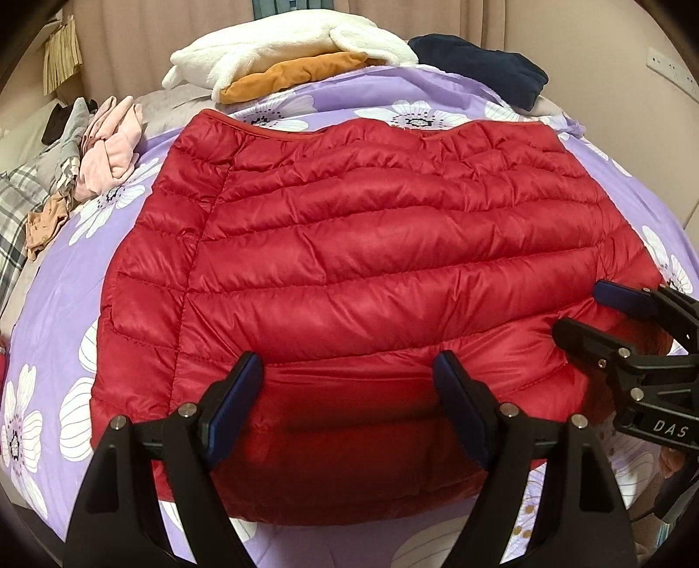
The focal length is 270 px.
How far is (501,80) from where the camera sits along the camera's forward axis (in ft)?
1.260

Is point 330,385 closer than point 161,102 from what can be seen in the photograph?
Yes

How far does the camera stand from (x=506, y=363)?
0.106m

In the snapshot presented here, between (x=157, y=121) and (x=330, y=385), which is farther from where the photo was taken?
(x=157, y=121)

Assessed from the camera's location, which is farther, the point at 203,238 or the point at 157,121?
the point at 157,121

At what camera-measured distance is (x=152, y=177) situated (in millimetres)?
364

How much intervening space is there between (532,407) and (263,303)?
0.433 feet

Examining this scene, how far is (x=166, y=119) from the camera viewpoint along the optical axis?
43.1 centimetres

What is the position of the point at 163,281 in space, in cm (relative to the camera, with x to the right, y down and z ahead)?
(-10.1, -0.2, 12.0)

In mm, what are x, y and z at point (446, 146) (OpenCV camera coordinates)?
(67, -97, 161)

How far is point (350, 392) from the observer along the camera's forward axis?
0.340ft

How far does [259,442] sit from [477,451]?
8.2 cm

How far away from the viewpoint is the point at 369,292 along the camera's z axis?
0.368 feet

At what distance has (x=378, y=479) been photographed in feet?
0.260

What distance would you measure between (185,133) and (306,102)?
1.172 feet

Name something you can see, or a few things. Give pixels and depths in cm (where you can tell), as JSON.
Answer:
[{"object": "flowered bed", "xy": [53, 332]}, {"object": "red puffer jacket", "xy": [371, 271], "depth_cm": 11.7}]

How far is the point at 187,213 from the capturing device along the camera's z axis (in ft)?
0.467

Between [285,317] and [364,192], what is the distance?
7.3 cm
